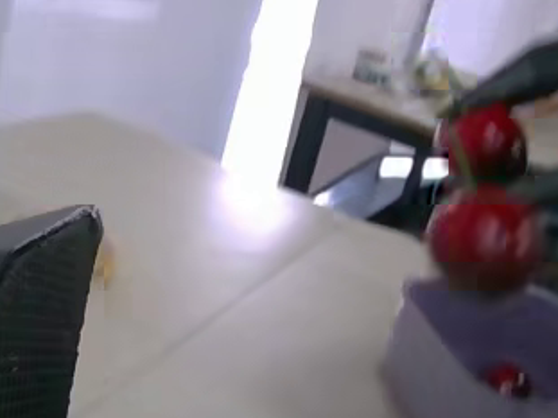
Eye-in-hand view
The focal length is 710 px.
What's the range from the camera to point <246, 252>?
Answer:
~661 millimetres.
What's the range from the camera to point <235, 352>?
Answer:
~505 millimetres.
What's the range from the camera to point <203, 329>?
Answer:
~522 millimetres.
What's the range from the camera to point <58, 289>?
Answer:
~84 millimetres.
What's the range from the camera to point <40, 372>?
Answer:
~77 millimetres.
